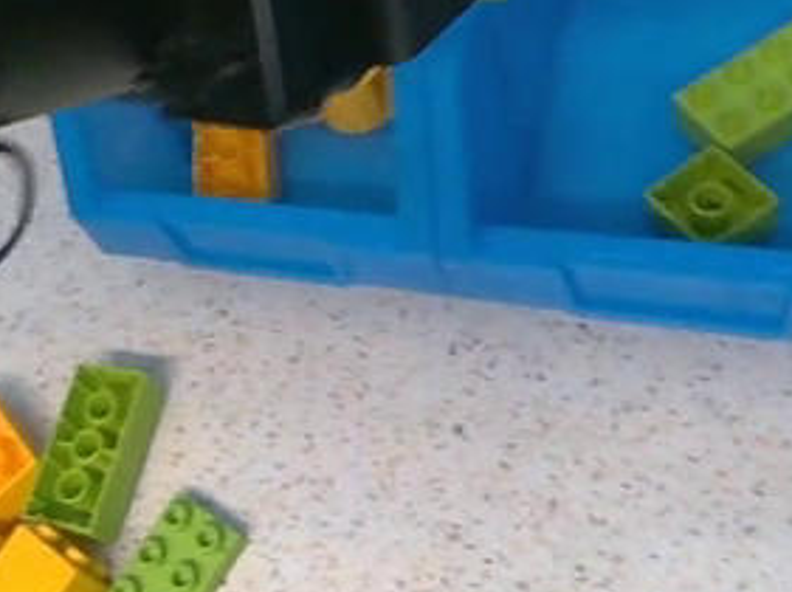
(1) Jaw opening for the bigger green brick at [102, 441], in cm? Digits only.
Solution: 3.7
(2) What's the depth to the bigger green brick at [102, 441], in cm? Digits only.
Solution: 42.4
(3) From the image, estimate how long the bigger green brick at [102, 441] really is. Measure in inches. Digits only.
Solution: 2.6
